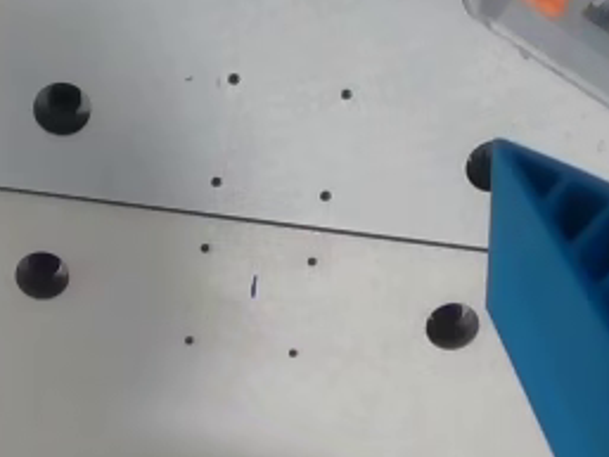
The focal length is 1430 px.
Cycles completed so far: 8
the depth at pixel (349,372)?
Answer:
0.50 meters
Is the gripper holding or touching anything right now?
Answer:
No, nothing is seen held or touched by the gripper.
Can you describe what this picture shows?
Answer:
A pale flat surface with a dark seam, large and small round holes and a short blue mark, with a blue ribbed part at the right and part of a clear container with something orange in it at the top right.
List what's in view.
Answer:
Pale surface with holes and a seam, blue ribbed part, part of a clear container
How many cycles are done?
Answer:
8 cycles
